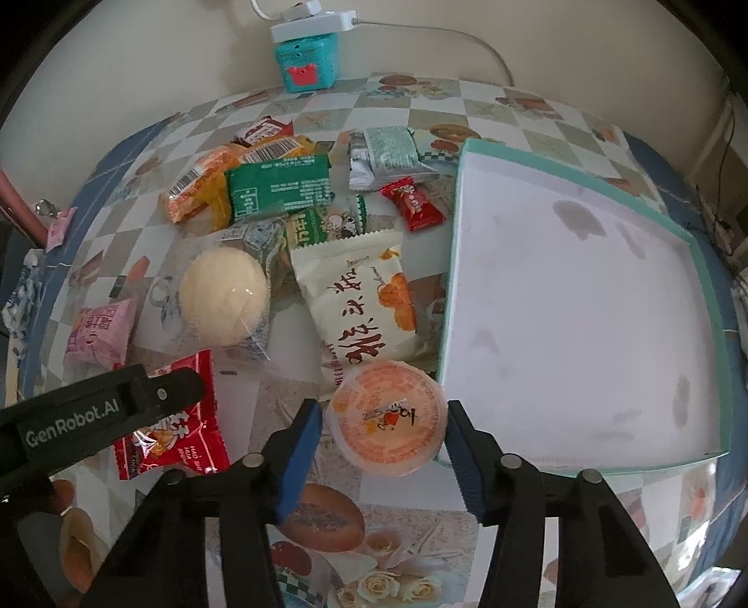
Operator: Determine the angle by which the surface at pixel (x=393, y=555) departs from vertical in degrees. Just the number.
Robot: 90
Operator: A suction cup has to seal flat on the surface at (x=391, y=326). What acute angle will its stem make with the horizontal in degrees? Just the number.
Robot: 84
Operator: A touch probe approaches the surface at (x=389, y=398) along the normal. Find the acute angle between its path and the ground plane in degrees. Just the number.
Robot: 86
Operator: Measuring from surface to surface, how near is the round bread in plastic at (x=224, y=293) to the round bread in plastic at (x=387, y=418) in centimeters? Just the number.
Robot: 6.1
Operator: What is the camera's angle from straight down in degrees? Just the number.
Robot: 26
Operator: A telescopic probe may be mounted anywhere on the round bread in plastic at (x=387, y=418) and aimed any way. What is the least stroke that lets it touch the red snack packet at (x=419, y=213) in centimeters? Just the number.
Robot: 10.0
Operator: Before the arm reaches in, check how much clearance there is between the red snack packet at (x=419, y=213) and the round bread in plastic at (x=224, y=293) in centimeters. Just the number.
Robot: 9.6
